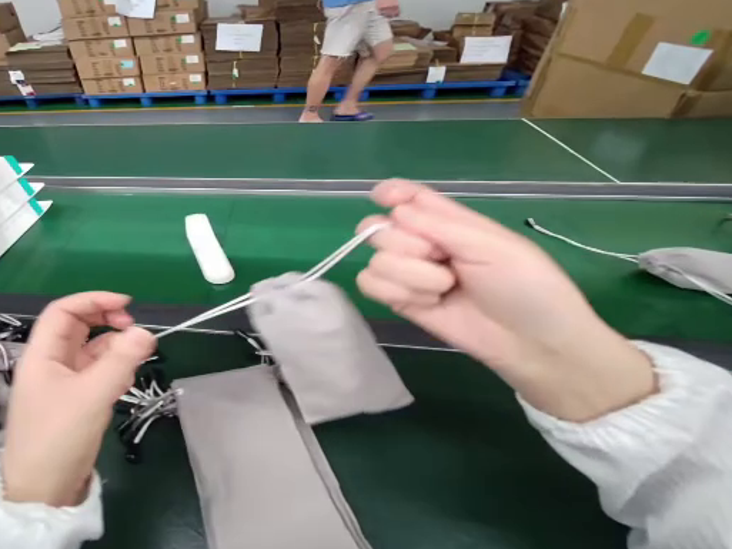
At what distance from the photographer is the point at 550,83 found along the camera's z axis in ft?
4.588

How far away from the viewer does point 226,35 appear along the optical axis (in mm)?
2675

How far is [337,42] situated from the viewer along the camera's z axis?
7.293ft

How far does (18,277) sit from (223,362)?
357 millimetres

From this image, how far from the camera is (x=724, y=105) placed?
1.095 m

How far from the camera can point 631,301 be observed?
0.668 metres

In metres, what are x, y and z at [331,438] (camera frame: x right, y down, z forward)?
(-0.032, 0.165, 0.391)

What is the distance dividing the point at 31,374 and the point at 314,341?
0.161 meters

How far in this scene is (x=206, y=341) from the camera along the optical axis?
1.402ft

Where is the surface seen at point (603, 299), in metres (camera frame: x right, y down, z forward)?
(0.255, 0.030, 0.676)

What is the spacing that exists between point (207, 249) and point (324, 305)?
341mm

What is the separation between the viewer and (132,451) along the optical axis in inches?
13.30

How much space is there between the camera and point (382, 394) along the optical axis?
13.64 inches

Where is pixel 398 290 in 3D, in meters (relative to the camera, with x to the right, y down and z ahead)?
(0.013, 0.010, 0.253)

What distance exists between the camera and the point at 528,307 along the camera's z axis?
244 millimetres
